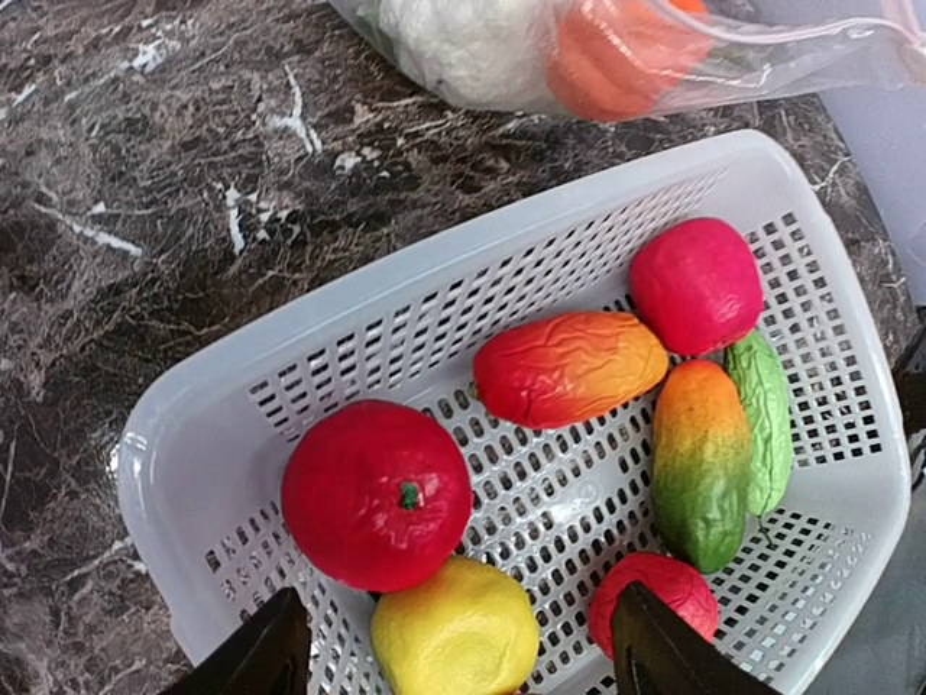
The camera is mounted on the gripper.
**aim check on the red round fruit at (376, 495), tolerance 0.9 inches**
Nope

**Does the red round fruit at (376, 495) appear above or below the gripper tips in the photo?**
Above

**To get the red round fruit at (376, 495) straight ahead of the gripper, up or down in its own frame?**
Down

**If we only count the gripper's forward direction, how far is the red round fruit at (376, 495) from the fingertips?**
Approximately 2.5 inches

